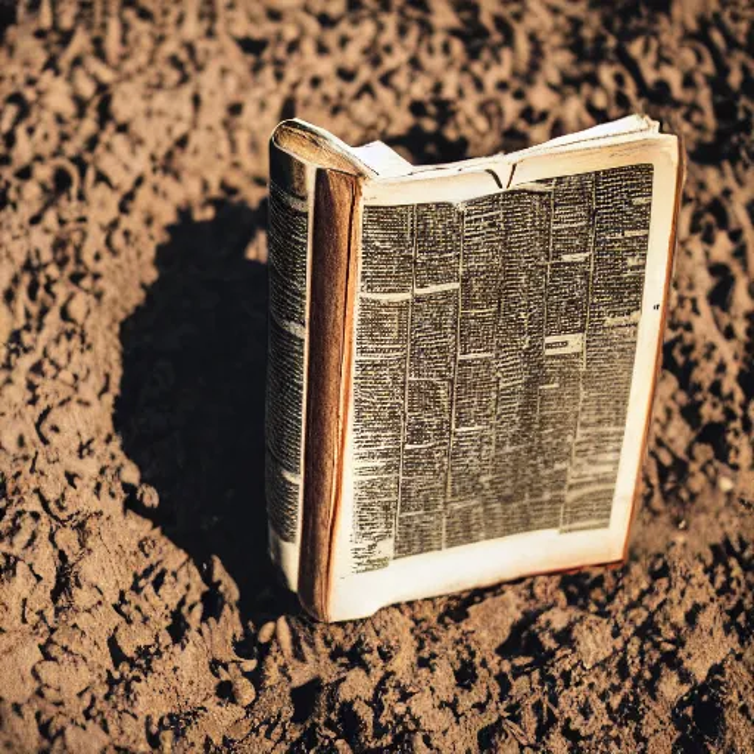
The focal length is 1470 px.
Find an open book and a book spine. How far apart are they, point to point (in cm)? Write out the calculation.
Open book: at (461, 360), depth ≈ 64.8 cm
Book spine: at (326, 377), depth ≈ 63.1 cm
Offset across the image ≈ 6.0 cm
Depth offset = 64.8 - 63.1 = 1.7 cm
Total distance = √(offset across the image² + depth offset²) = √(6.0² + 1.7²) = 6.2 cm
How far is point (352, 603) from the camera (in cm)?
67.8
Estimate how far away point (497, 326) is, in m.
0.647
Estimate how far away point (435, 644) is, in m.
0.686
